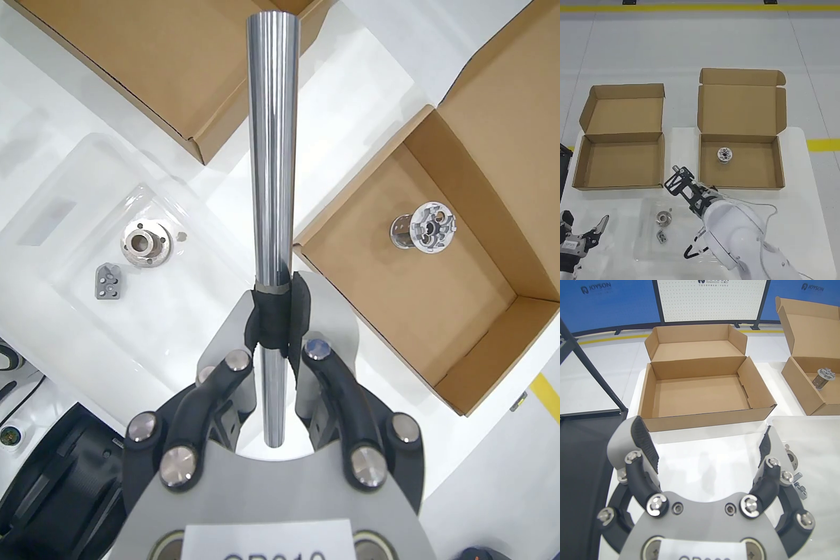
closer: the polished steel rod located at (x=270, y=159) or the small grey bracket located at (x=109, y=283) = The polished steel rod
the round flanged hub located at (x=145, y=245) depth (from camera) = 30.5 cm
the point at (x=533, y=318) depth estimate = 33.6 cm
nearer of the point at (x=214, y=290) and the point at (x=463, y=534) = The point at (x=214, y=290)
camera-to-point at (x=388, y=62) distance = 31.6 cm
the point at (x=268, y=178) camera depth = 9.4 cm
